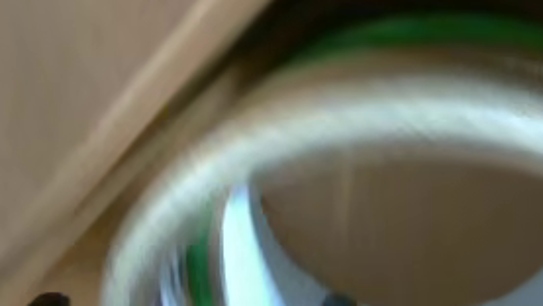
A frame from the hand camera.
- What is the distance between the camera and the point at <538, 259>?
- 16.5 cm.
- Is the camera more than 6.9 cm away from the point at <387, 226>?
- Yes.
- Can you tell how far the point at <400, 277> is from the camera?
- 17.1 cm.
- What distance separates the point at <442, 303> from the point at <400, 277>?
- 1.2 cm.
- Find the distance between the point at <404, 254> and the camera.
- 16.9 cm.
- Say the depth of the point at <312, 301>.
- 16.7 cm.
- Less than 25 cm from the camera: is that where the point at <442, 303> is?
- Yes.
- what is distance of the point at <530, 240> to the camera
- 16.4 cm.
